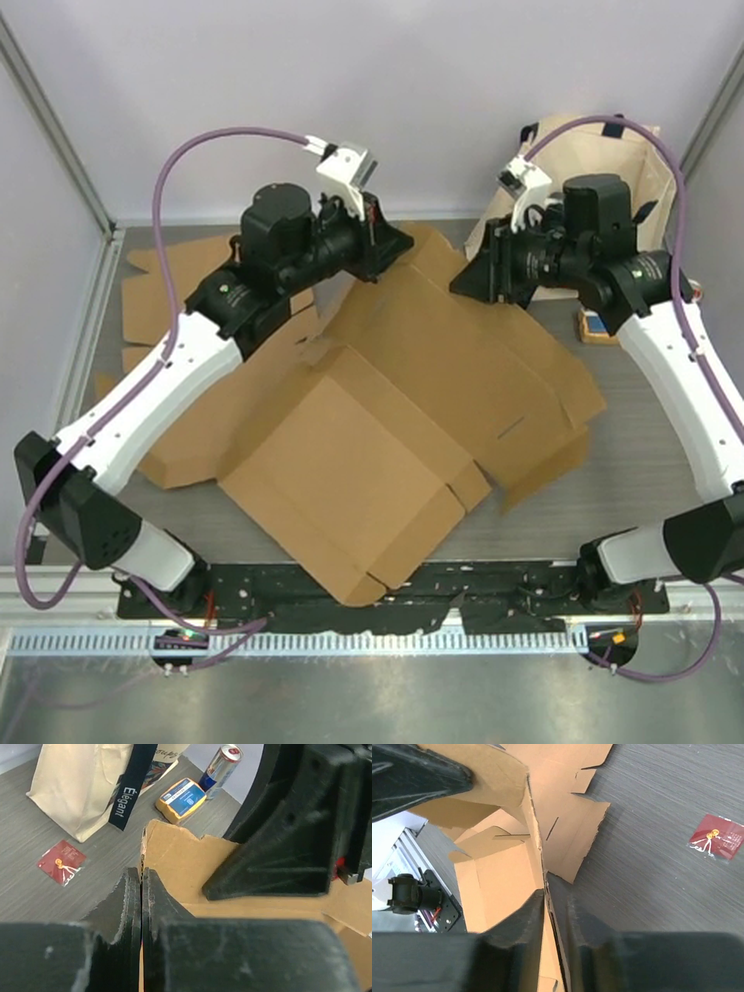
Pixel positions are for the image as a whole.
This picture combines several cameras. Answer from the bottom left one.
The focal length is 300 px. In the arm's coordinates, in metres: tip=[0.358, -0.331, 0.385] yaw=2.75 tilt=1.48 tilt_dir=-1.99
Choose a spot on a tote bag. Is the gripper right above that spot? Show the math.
Tote bag: pixel (93, 747)
Where the gripper would land: (82, 984)
Gap right in the picture: about -0.032 m, ignoring height (the point only appears right of the landing spot because of the viewpoint)
Gap up in the picture: about 0.266 m
Picture right, in the arm's axes = (cos(yaw), sin(yaw)) = (cos(2.75), sin(2.75)) = (-0.924, 0.382)
Picture up, in the arm's axes = (-sin(yaw), cos(yaw)) = (-0.382, -0.924)
Move = gap right * picture right + gap up * picture up = -0.032 * (-0.924, 0.382) + 0.266 * (-0.382, -0.924) = (-0.072, -0.258) m
Target = tip + move = (0.358, -0.331) + (-0.072, -0.258) = (0.286, -0.589) m
Length of the move = sqrt((-0.072)^2 + (-0.258)^2) = 0.268 m
Lined up (within 0.02 m)? 0.268 >= 0.02, so no
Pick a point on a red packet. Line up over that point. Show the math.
Red packet: pixel (62, 862)
Where the gripper would land: (82, 984)
Gap right in the picture: about -0.058 m
Gap up in the picture: about 0.195 m
Picture right, in the arm's axes = (cos(yaw), sin(yaw)) = (cos(2.75), sin(2.75)) = (-0.924, 0.382)
Picture up, in the arm's axes = (-sin(yaw), cos(yaw)) = (-0.382, -0.924)
Move = gap right * picture right + gap up * picture up = -0.058 * (-0.924, 0.382) + 0.195 * (-0.382, -0.924) = (-0.021, -0.202) m
Target = tip + move = (0.358, -0.331) + (-0.021, -0.202) = (0.337, -0.533) m
Length of the move = sqrt((-0.021)^2 + (-0.202)^2) = 0.203 m
Already lined up (within 0.02 m)? 0.203 >= 0.02, so no
